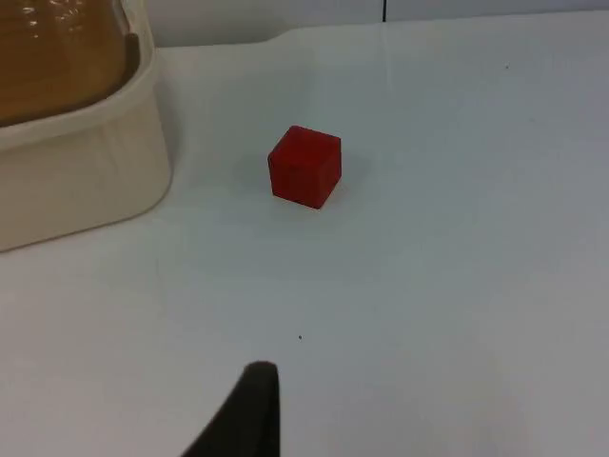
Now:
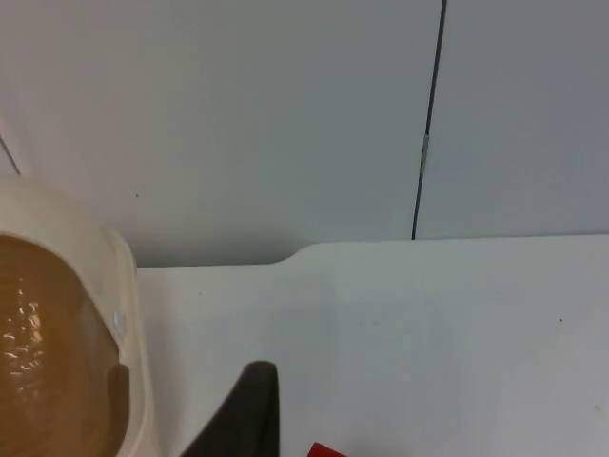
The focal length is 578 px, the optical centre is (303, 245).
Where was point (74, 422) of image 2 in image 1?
[98, 49]
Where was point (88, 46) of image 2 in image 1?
out of view
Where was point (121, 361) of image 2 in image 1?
[132, 31]
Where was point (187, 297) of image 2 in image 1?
[186, 67]
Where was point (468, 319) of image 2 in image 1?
[429, 70]
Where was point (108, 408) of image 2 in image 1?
[123, 53]
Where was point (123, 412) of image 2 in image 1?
[135, 59]
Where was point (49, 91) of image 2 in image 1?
out of view
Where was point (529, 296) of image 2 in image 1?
[482, 54]
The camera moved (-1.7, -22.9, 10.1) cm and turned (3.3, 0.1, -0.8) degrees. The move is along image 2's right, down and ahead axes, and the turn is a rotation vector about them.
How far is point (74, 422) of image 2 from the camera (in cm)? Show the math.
In image 1: (98, 49)
Lens distortion: small
With the camera's turn undone = (98, 49) rotated by (-3.3, -0.1, 0.8) degrees = (103, 83)
Disparity in y = 83 - 422 = -339 px
Pixels from centre = 83 - 245 = -162 px
Depth = (focal length * move down - pixels from centre * move ahead) / disparity = (578 * (-22.9) - (-162) * 10.1) / (-339) = (-13236.2 - (-1636.2)) / (-339) = -11600 / (-339) = 34.2 cm
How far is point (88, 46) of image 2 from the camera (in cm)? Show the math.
In image 1: out of view, so can't triangulate
Depth: about 47.2 cm
